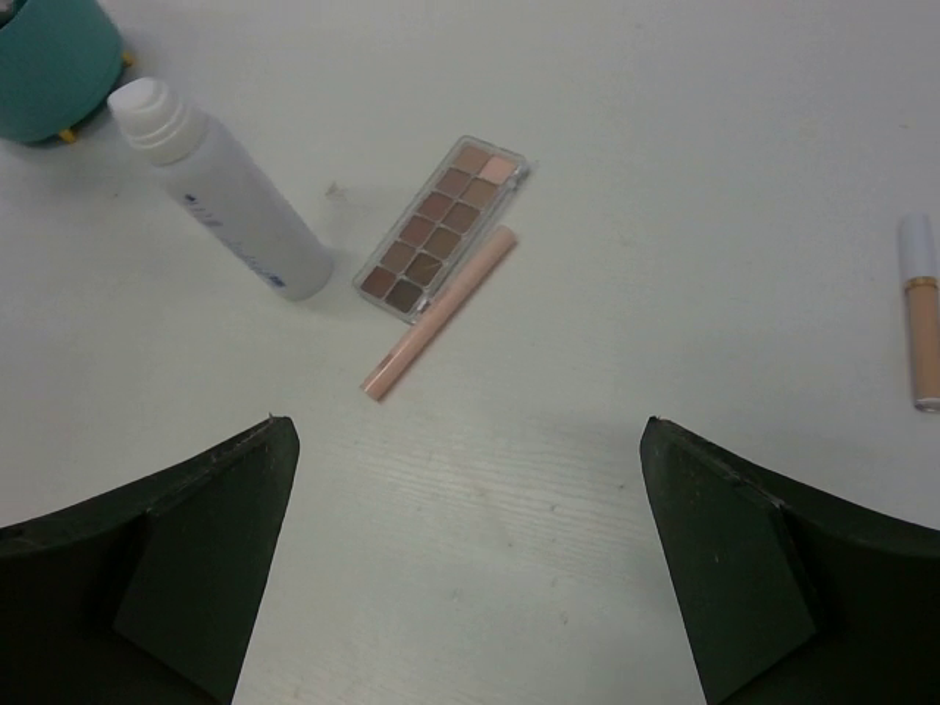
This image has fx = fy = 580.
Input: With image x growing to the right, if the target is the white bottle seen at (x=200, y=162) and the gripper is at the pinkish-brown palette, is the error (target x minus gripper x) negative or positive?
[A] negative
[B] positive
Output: [A]
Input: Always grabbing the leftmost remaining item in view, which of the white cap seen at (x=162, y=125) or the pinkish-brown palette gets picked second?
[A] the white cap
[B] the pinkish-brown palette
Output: [B]
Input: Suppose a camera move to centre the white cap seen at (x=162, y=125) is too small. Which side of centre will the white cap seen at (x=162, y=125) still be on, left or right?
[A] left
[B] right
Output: [A]
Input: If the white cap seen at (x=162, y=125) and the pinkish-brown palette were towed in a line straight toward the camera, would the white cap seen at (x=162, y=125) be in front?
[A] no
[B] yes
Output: [B]
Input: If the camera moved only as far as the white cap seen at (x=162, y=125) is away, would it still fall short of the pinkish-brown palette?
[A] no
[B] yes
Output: [B]
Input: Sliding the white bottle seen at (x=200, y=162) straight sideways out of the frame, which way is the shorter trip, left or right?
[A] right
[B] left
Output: [B]
